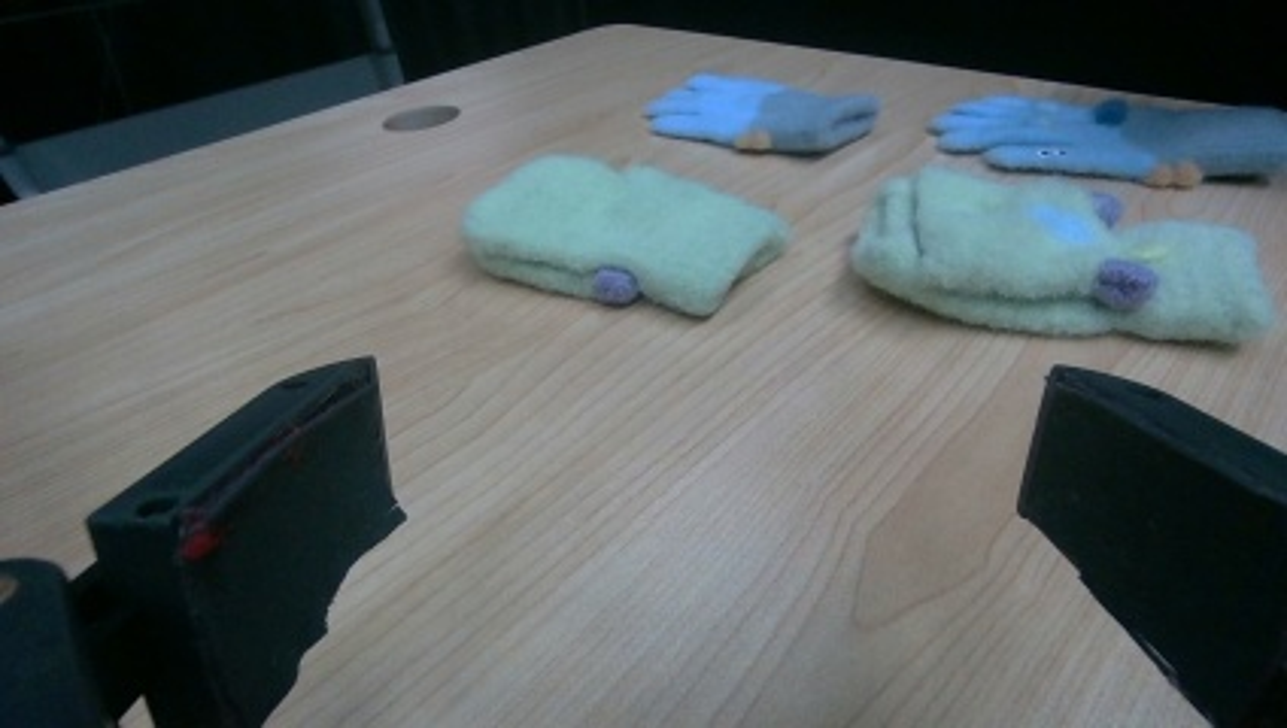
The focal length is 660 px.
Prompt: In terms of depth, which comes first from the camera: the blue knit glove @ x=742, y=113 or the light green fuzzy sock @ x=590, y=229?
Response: the light green fuzzy sock

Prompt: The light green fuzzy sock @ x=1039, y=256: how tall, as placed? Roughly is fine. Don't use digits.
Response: one inch

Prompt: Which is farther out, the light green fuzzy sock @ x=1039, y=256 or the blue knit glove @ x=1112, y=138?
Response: the blue knit glove

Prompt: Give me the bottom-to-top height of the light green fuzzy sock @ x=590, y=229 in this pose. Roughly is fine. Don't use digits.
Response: one inch

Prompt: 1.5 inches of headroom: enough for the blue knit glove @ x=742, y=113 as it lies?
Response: yes

